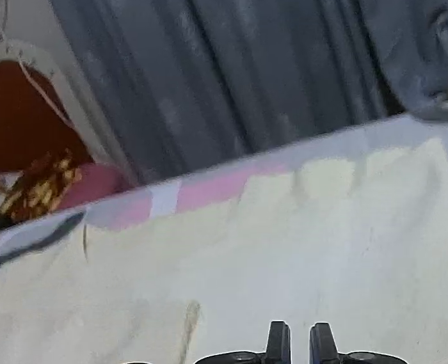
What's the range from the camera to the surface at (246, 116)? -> 1261 mm
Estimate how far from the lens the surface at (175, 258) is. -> 324 mm
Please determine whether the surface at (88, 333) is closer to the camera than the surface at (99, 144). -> yes
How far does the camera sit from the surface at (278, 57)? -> 1198 mm
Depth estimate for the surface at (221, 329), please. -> 247 mm
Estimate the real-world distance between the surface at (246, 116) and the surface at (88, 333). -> 1016 mm
